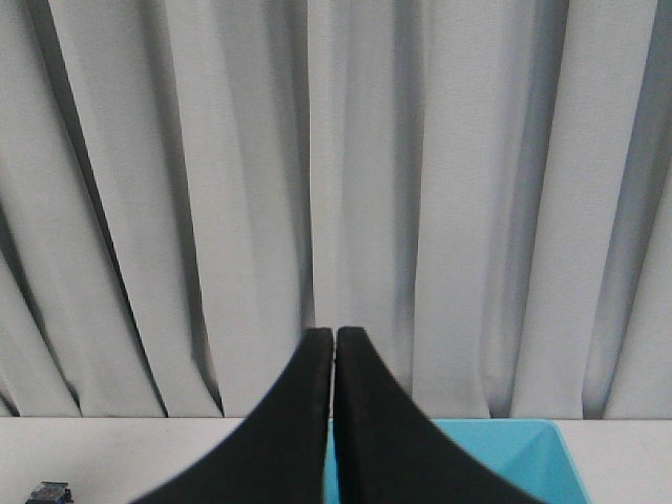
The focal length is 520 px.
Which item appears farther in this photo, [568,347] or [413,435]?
[568,347]

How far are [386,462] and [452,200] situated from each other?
1.497 ft

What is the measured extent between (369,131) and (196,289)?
275mm

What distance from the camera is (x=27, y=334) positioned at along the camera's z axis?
643mm

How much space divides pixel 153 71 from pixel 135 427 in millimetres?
459

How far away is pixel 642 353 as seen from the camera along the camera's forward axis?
58.4cm

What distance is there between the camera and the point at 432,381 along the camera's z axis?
0.62m

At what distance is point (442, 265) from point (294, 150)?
19.3cm

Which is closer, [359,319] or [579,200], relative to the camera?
[579,200]

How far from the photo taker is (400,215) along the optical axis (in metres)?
0.54

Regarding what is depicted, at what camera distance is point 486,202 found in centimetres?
50.3

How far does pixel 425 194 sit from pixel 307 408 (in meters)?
0.45

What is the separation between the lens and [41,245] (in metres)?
0.57

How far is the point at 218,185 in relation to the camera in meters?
0.51

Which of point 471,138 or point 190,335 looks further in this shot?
point 190,335

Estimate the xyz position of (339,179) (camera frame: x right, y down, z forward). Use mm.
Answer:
(7, -59, 502)

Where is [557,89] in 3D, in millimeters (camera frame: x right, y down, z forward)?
(203, -136, 472)

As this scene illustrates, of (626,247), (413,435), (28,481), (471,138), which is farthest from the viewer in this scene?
(28,481)

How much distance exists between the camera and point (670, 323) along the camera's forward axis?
55.8cm

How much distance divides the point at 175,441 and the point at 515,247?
1.569 feet

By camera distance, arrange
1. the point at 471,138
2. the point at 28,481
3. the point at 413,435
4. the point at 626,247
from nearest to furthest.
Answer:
the point at 413,435 → the point at 471,138 → the point at 626,247 → the point at 28,481

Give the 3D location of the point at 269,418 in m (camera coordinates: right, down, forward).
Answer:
(-0.009, 0.026, 0.076)

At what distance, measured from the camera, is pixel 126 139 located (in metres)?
0.51
